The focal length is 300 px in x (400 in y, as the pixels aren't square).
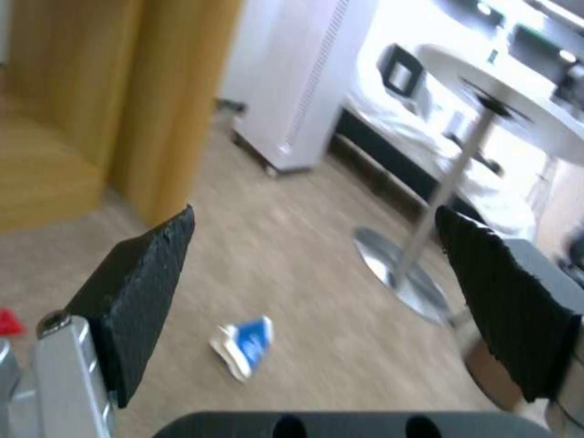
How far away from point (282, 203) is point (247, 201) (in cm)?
21.2

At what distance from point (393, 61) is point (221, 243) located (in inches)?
193.67

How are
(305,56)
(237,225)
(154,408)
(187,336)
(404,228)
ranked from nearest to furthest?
(154,408), (187,336), (237,225), (305,56), (404,228)

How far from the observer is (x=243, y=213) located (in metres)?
1.07

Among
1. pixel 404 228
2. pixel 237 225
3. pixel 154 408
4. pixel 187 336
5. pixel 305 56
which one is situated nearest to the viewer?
pixel 154 408

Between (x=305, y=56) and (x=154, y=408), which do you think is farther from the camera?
(x=305, y=56)

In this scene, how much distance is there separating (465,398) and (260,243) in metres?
0.79

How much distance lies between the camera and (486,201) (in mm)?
2016

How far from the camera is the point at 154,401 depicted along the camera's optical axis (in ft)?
1.57

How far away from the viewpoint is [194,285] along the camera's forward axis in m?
0.70

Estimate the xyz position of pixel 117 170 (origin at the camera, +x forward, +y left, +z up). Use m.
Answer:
(0.767, 0.460, 0.094)

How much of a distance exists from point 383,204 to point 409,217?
29.0 centimetres

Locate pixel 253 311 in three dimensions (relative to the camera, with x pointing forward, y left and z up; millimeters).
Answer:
(747, 100, -177)

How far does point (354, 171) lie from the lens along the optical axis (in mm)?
2643

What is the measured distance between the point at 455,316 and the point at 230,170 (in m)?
1.21

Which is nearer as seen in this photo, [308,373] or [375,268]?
[308,373]

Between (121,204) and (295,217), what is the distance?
2.278ft

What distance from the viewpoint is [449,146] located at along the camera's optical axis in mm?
2274

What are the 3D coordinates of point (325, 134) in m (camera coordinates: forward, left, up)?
(1.723, -0.190, 0.364)

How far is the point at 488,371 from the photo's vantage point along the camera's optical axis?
3.451 ft

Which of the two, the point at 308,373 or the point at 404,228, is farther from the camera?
the point at 404,228

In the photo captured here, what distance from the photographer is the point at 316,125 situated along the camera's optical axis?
61.35 inches

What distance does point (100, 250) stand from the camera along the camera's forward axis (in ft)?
2.08
